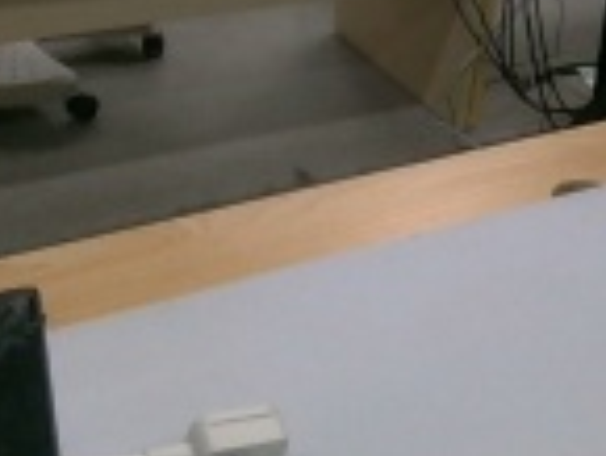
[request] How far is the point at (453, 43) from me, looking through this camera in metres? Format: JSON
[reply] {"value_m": 1.83}
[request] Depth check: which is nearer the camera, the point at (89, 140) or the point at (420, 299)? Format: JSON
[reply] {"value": "point at (420, 299)"}
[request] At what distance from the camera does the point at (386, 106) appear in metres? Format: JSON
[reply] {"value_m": 1.97}
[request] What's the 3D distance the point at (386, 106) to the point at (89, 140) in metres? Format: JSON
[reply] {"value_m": 0.62}
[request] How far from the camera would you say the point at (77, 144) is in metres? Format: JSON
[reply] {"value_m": 1.80}
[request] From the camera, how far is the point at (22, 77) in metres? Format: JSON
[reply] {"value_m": 1.80}
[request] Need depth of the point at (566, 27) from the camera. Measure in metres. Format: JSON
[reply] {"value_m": 1.87}
